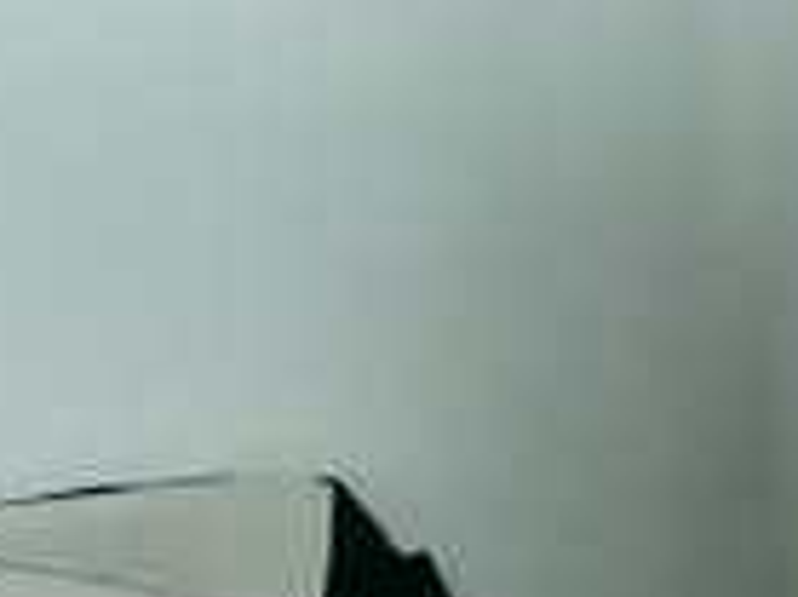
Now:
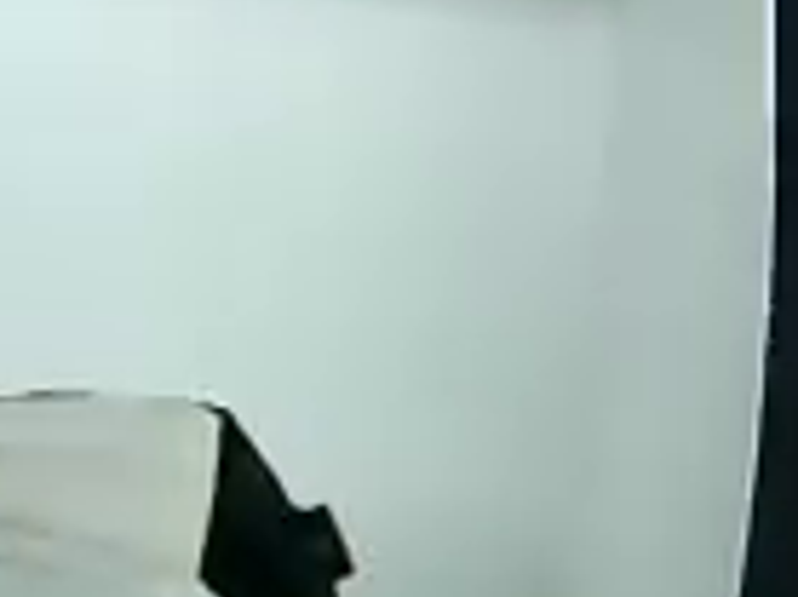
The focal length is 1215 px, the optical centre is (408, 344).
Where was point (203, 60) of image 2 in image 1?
out of view
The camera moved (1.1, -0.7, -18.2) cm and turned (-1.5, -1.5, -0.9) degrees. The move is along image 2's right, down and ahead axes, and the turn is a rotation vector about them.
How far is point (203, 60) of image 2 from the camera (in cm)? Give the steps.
Same point in image 1: out of view, so can't triangulate
Depth by eye ≈ 36.5 cm
